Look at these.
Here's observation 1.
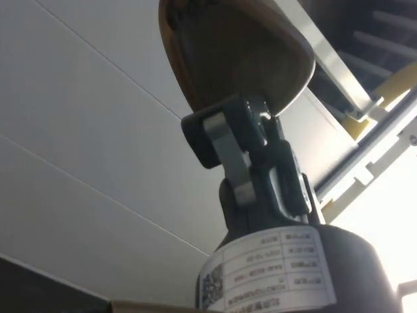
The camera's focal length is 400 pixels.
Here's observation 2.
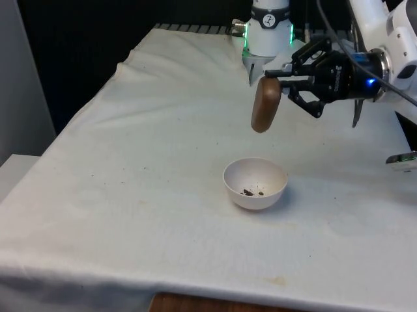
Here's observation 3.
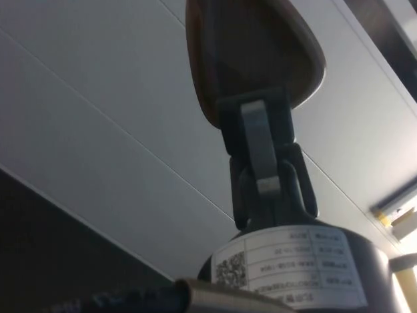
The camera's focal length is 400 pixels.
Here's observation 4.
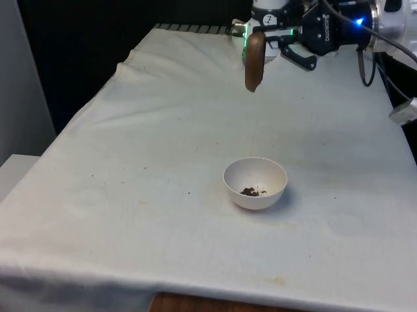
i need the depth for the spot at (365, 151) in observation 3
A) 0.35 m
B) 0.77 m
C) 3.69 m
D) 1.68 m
D

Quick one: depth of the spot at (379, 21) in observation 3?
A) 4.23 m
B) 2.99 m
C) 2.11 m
C

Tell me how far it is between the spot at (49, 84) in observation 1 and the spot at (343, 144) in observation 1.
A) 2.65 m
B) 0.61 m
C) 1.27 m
C

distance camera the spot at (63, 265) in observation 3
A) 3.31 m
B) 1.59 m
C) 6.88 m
B

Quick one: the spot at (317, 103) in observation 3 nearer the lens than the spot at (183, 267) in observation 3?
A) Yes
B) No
A

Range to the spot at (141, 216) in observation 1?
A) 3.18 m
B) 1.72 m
B

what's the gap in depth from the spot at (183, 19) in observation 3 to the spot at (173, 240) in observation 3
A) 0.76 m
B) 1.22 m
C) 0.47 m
C

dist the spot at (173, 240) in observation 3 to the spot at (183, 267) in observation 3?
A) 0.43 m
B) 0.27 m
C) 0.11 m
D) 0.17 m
D

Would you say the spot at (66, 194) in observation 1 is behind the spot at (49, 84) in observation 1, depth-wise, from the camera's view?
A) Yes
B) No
A

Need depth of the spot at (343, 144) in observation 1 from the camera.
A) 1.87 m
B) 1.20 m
A

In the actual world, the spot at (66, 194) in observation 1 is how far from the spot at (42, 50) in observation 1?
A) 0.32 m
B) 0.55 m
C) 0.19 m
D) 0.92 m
B

